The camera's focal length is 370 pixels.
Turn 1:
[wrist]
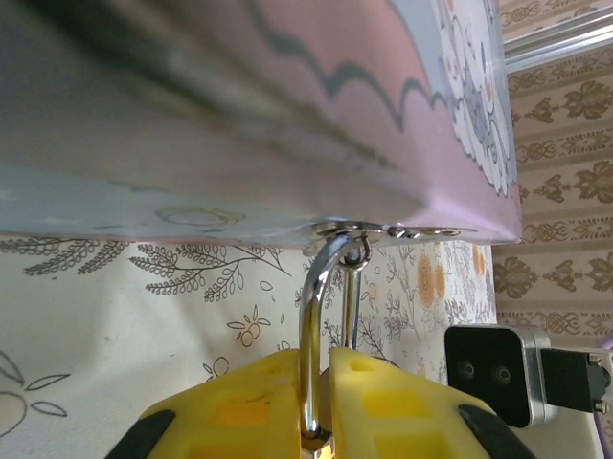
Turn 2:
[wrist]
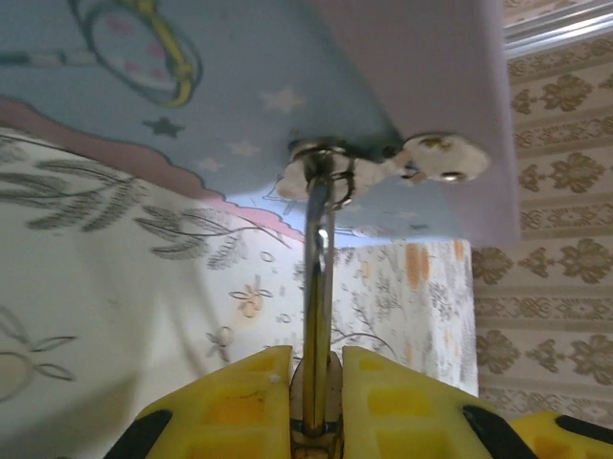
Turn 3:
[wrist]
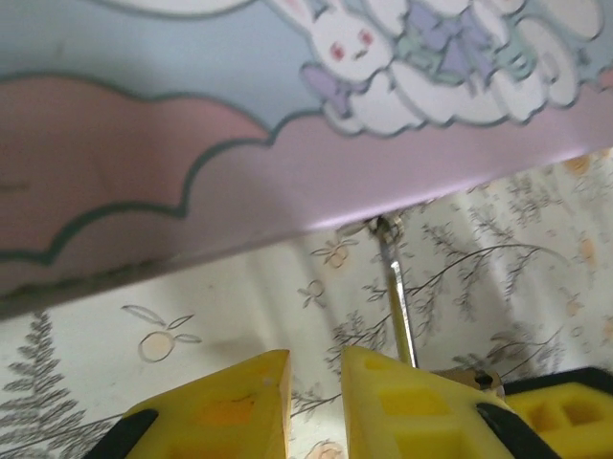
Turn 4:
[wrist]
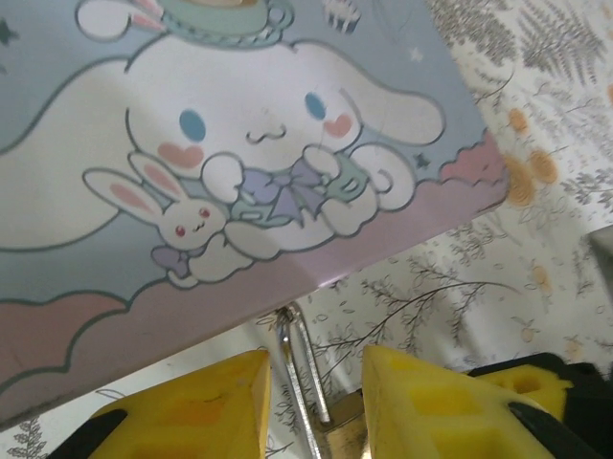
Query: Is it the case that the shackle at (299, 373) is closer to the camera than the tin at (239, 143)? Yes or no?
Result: no
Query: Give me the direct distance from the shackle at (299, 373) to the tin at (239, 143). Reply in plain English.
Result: I'd say 10.4 cm.
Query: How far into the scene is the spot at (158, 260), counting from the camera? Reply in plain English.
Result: It's 7.5 cm away.
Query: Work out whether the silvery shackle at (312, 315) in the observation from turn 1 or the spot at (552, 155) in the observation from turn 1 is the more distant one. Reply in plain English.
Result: That would be the spot at (552, 155) in the observation from turn 1.
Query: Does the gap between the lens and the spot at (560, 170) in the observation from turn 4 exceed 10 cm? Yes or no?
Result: yes
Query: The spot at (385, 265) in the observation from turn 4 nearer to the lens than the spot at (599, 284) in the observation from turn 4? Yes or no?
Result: yes
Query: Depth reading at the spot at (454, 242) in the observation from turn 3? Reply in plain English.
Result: Somewhere near 16.4 cm.
